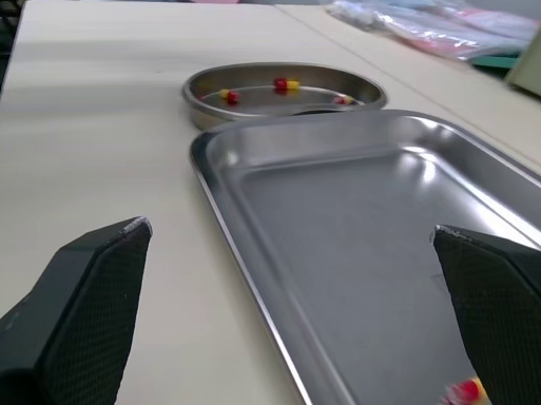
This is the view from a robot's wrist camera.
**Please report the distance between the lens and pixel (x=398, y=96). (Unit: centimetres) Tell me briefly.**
43.1 cm, roughly.

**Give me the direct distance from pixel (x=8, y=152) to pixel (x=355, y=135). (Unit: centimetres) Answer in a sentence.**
That's roughly 24.1 cm.

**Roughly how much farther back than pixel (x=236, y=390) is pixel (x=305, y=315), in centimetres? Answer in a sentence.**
Depth difference is 3.0 cm.

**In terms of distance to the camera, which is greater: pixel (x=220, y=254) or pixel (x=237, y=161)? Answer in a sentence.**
It's pixel (x=237, y=161).

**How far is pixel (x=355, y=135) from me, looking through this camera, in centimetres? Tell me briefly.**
30.8 cm from the camera.

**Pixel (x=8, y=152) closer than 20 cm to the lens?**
no

